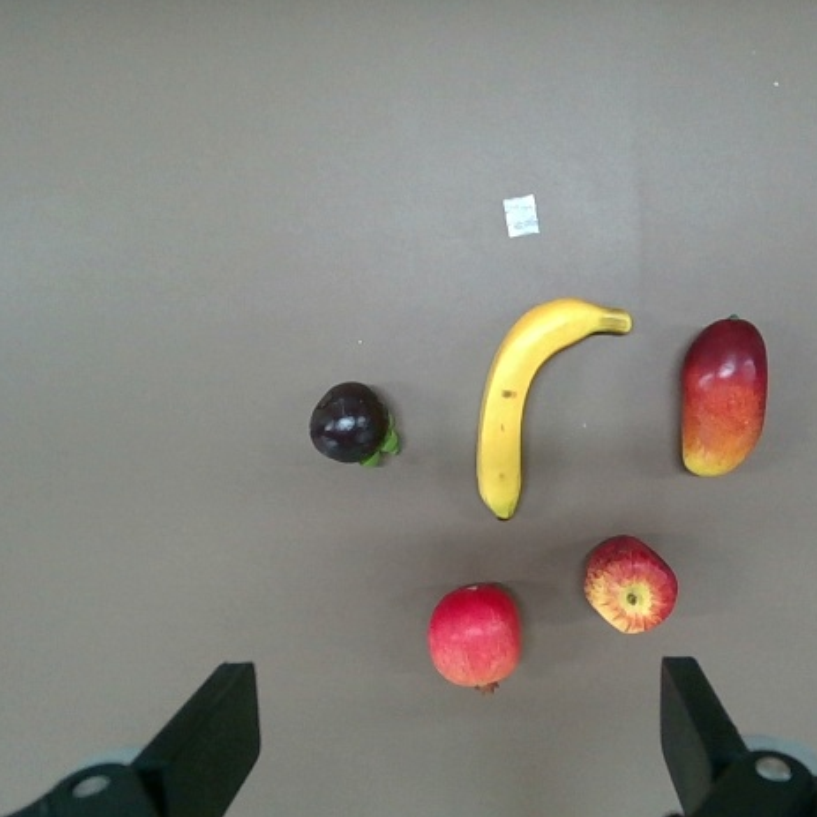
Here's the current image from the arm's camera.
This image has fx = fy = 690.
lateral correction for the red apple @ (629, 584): Right
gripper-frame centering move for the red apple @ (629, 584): Right 4.0 inches / down 3.8 inches
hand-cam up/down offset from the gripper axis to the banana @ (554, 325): Up 3.9 inches
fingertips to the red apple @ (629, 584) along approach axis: 13.6 inches
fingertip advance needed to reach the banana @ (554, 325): 14.2 inches
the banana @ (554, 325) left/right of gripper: Right
